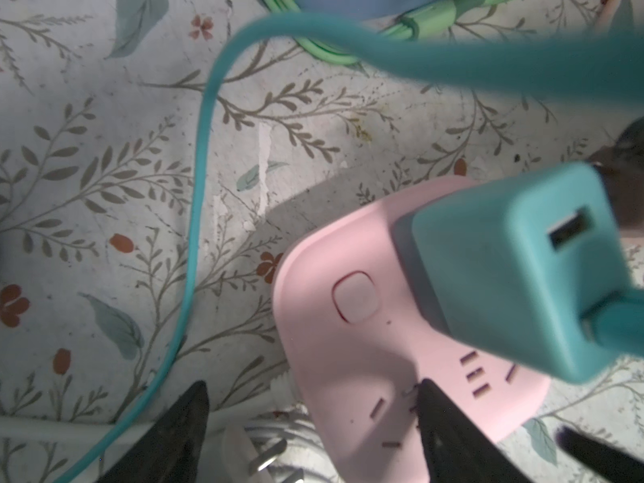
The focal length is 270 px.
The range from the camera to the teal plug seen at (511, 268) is 5.7 cm.
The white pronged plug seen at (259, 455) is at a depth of 11.4 cm.
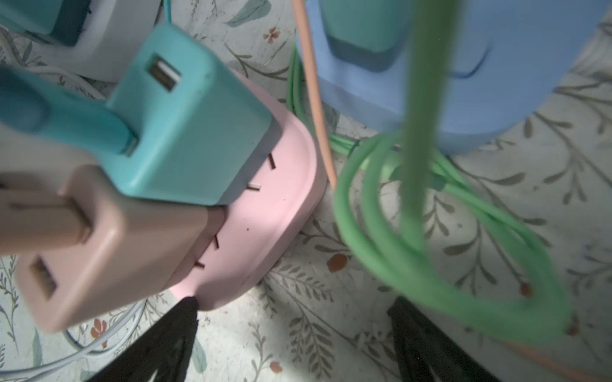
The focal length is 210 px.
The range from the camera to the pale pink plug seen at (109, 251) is 5.4 cm.
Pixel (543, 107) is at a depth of 9.0 cm.
